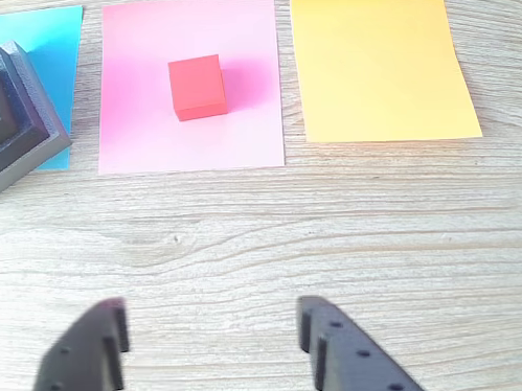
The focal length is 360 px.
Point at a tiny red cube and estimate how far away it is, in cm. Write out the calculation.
Pixel: (197, 86)
Edge pixels: (172, 92), (222, 84)
Apparent size = √((222 − 172)² + (92 − 84)²) = 51 px
Actual size ≈ 4.5 cm
Distance = focal length × actual size / apparent size = 360 × 4.5 / 51 = 31.8 cm
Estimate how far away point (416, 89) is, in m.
0.343
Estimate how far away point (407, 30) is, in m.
0.359
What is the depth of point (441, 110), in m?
0.337
